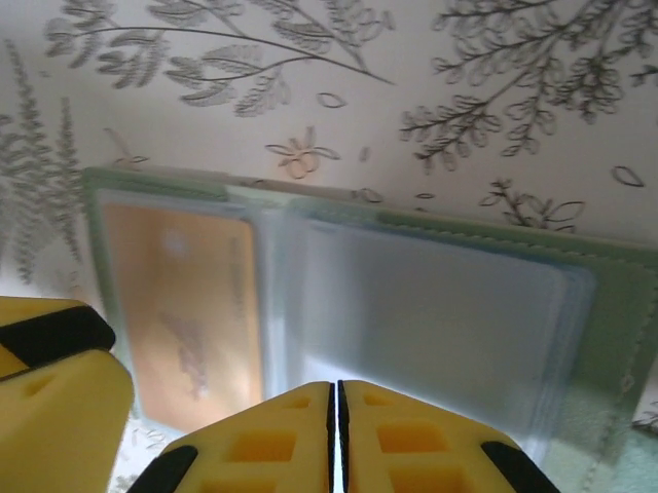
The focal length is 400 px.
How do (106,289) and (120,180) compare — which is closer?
(120,180)

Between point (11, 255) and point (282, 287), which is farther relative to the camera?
point (11, 255)

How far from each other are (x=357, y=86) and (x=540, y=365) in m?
0.075

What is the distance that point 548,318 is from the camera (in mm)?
87

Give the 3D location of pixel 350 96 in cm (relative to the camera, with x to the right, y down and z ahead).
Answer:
(0.4, -3.4, 9.0)

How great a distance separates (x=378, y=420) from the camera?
0.071 m

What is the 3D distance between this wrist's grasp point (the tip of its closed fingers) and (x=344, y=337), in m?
0.021

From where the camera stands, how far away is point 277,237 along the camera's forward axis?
110 mm

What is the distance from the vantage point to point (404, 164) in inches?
3.53

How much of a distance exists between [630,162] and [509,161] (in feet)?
0.067

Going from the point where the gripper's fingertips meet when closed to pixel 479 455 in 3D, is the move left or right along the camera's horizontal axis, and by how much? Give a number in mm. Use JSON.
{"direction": "right", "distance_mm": 21}

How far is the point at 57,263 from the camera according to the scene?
16.1cm

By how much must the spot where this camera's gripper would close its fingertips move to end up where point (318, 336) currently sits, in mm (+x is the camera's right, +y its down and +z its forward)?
(-5, -10, 22)

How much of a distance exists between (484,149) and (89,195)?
5.07 inches

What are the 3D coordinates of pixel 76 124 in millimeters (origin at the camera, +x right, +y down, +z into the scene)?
(-83, -40, 130)

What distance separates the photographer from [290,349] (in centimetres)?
12.2

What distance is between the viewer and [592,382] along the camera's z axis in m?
0.087

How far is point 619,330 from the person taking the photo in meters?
0.082

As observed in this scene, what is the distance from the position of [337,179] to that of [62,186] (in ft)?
0.358

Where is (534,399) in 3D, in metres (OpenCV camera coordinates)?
(0.048, 0.036, 0.094)

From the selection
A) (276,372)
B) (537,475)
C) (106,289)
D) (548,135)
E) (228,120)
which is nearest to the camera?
(537,475)

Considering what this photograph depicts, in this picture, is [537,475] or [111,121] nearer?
[537,475]

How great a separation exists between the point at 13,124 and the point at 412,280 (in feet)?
0.497

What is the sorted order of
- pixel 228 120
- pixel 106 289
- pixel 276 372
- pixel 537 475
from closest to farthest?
pixel 537 475 → pixel 228 120 → pixel 276 372 → pixel 106 289

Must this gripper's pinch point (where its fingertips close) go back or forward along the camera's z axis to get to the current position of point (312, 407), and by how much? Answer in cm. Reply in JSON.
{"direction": "back", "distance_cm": 1.7}

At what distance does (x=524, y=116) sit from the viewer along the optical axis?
3.02 inches

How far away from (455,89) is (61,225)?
14.9 cm
